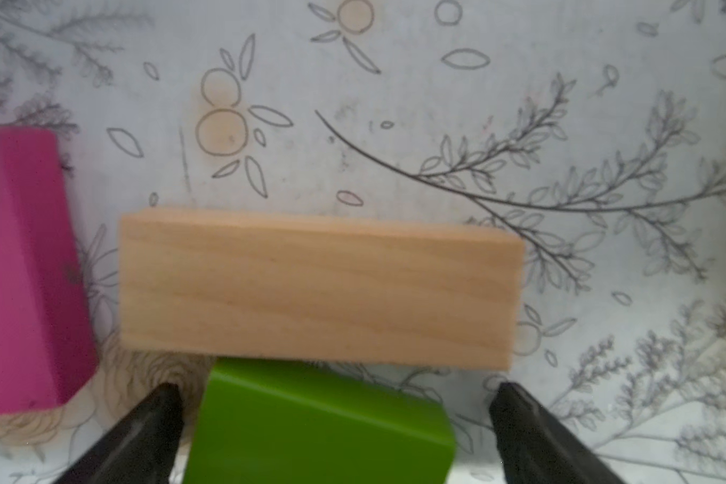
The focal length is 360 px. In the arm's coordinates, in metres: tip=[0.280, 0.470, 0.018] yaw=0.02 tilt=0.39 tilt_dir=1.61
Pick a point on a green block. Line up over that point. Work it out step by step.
Green block: at (319, 438)
Spot straight below the gripper: (340, 403)
Gap right in the picture ≈ -0.005 m
Gap up in the picture ≈ 0.001 m
Picture right, in the arm's axes = (cos(yaw), sin(yaw)) = (cos(0.02), sin(0.02)) = (1.000, 0.020)
Picture up, in the arm's axes = (-sin(yaw), cos(yaw)) = (-0.020, 1.000)
Move = gap right × picture right + gap up × picture up = -0.005 × (1.000, 0.020) + 0.001 × (-0.020, 1.000) = (-0.005, 0.001) m
Goal = tip + move = (0.280, 0.470) + (-0.005, 0.001) = (0.275, 0.471) m
Distance to move = √((-0.005)² + 0.001²) = 0.005 m
Lined up already (within 0.02 m)? 0.005 < 0.02, so yes
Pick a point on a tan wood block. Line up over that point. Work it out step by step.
Tan wood block: at (319, 288)
Spot straight below the gripper: (340, 403)
Gap right in the picture ≈ -0.005 m
Gap up in the picture ≈ 0.033 m
Picture right, in the arm's axes = (cos(yaw), sin(yaw)) = (cos(0.02), sin(0.02)) = (1.000, 0.020)
Picture up, in the arm's axes = (-sin(yaw), cos(yaw)) = (-0.020, 1.000)
Move = gap right × picture right + gap up × picture up = -0.005 × (1.000, 0.020) + 0.033 × (-0.020, 1.000) = (-0.006, 0.033) m
Goal = tip + move = (0.280, 0.470) + (-0.006, 0.033) = (0.274, 0.503) m
Distance to move = √((-0.006)² + 0.033²) = 0.034 m
Lined up already (within 0.02 m)? 0.034 ≥ 0.02, so no
